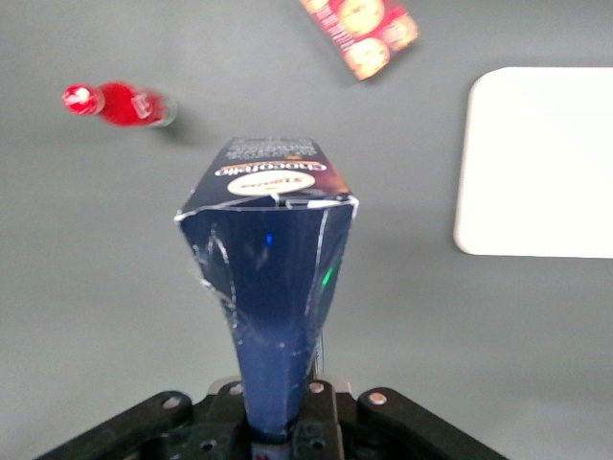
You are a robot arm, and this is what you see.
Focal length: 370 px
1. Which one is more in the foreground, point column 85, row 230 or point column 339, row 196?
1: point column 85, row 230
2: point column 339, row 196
2
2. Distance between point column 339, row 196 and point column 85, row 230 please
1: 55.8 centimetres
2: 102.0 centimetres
1
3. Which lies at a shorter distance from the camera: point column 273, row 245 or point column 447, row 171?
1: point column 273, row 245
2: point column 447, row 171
1
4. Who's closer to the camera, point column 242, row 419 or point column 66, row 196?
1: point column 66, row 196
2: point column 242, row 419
2
